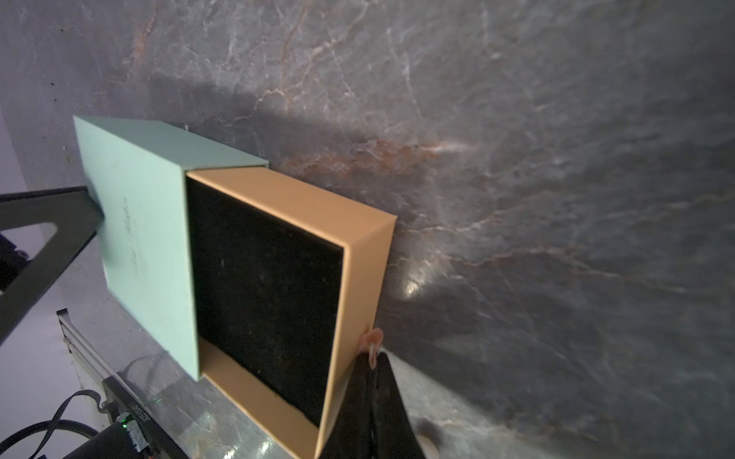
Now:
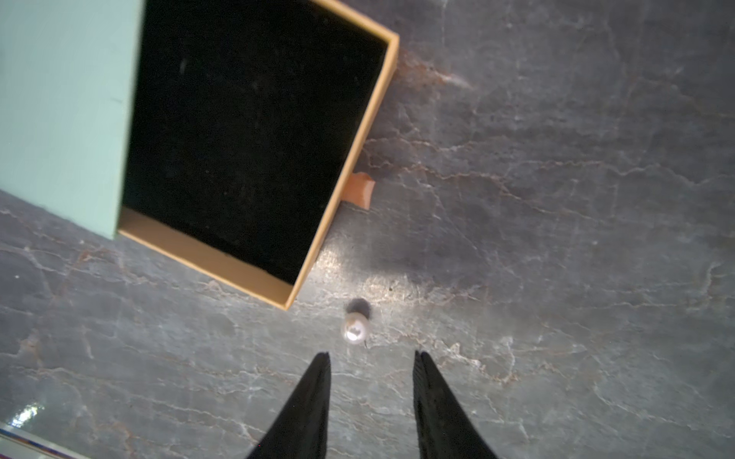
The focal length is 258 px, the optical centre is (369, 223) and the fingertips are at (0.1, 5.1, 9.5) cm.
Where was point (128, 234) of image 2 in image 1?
[208, 377]
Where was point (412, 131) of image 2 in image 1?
[419, 218]
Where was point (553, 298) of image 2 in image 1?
out of view
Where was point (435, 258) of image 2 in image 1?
[503, 371]
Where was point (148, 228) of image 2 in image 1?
[222, 369]
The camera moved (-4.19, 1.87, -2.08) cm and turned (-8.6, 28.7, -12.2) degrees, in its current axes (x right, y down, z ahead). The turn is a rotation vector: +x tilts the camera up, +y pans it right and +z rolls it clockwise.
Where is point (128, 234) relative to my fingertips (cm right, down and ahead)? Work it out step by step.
Match in image 1: (208, 377)
Lens distortion: small
Without the rotation = (208, 377) rotated by (8.6, -28.7, 12.2) degrees = (-107, 340)
Disparity in x = -107 - 128 = -235 px
Pixels from centre = -107 - 369 = -476 px
Depth = (focal length * move right - pixels from centre * move ahead) / disparity = (258 * (-4.19) - (-476) * (-2.08)) / (-235) = (-1081.02 - 990.08) / (-235) = -2071.1 / (-235) = 8.8 cm
Right of the camera = (x - centre x) * depth / focal length = (128 - 369) * 8.8 / 258 = -8.2 cm
Down from the camera = (y - centre y) * depth / focal length = (234 - 223) * 8.8 / 258 = 0.4 cm
From the fingertips = (right, down, depth) - fingertips = (-8.2, 0.4, 8.8) - (0.1, 5.1, 9.5) = (-8.3, -4.7, -0.7) cm
Between the fingers? no
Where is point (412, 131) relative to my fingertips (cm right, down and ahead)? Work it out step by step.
Match in image 1: (419, 218)
Lens distortion: small
Without the rotation = (419, 218) rotated by (8.6, -28.7, 12.2) degrees = (291, 174)
Disparity in x = 291 - 412 = -121 px
Pixels from centre = 291 - 369 = -78 px
Depth = (focal length * move right - pixels from centre * move ahead) / disparity = (258 * (-4.19) - (-78) * (-2.08)) / (-121) = (-1081.02 - 162.24) / (-121) = -1243.26 / (-121) = 10.3 cm
Right of the camera ~ 1.7 cm
Down from the camera ~ -3.4 cm
From the fingertips = (right, down, depth) - fingertips = (1.7, -3.4, 10.3) - (0.1, 5.1, 9.5) = (1.6, -8.5, 0.8) cm
Between the fingers? no
